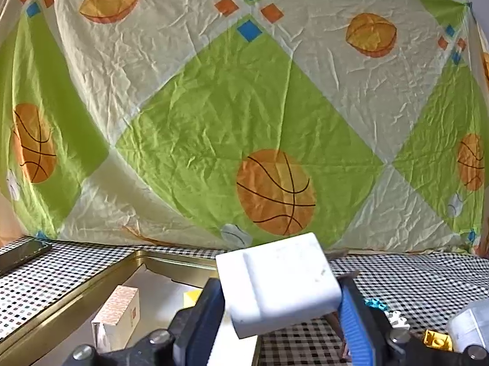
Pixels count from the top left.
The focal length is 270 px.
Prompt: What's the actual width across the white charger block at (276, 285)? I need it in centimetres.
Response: 4.6

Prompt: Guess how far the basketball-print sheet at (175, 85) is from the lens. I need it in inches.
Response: 16.3

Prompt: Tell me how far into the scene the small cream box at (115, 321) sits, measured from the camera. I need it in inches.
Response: 7.5

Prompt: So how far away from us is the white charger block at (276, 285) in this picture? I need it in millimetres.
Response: 108

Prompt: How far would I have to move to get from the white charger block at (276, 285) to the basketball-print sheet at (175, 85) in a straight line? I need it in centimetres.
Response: 43.9

